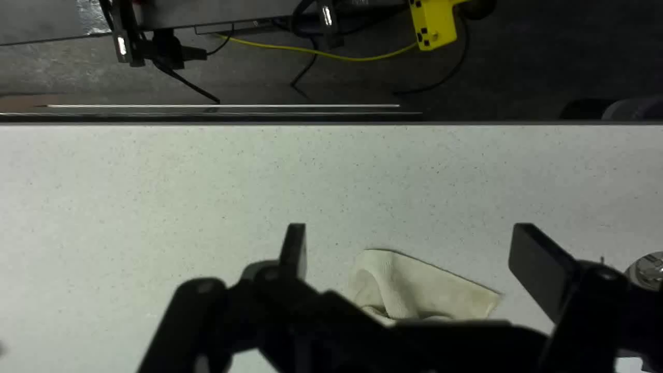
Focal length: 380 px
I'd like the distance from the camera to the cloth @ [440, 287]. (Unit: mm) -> 478 mm
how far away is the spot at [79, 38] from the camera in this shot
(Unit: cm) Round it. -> 44 cm
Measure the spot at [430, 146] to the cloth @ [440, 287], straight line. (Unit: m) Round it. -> 0.18 m
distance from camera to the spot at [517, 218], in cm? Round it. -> 45 cm
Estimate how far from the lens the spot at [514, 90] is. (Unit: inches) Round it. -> 48 in
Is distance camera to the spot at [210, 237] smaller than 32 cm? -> Nope
